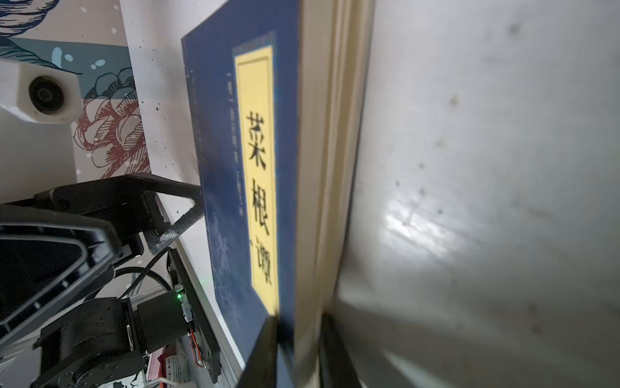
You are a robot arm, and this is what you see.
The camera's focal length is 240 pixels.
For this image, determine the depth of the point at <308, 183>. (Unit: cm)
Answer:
Approx. 6.6 centimetres
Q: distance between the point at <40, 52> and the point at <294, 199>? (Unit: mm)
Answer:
Approx. 568 millimetres
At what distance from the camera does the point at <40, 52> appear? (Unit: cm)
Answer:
Approx. 36.5 centimetres
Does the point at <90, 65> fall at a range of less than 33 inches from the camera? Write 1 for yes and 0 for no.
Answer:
1
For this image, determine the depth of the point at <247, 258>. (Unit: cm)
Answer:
Approx. 11.2 centimetres
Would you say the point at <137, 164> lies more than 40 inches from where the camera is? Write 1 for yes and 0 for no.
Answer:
0
